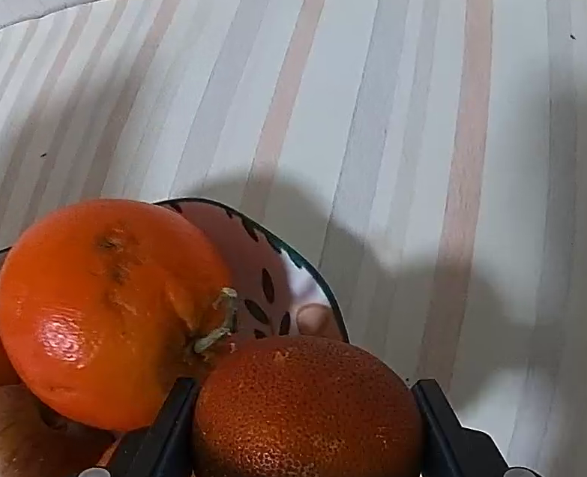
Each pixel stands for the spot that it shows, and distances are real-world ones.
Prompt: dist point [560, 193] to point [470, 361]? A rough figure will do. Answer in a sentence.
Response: The direct distance between point [560, 193] and point [470, 361] works out to 7 centimetres.

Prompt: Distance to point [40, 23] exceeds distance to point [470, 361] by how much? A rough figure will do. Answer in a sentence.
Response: Measured from the camera, point [40, 23] sits behind point [470, 361] by 15 centimetres.

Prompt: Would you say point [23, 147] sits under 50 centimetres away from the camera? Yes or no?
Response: Yes

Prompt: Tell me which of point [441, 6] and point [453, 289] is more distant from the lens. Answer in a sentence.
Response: Of the two, point [441, 6] and point [453, 289], the farther is point [441, 6].

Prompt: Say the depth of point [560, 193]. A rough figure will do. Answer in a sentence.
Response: The z-distance from the camera to point [560, 193] is 16 centimetres.

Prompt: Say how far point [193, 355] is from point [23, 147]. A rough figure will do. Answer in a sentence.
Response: The actual distance between point [193, 355] and point [23, 147] is close to 22 centimetres.

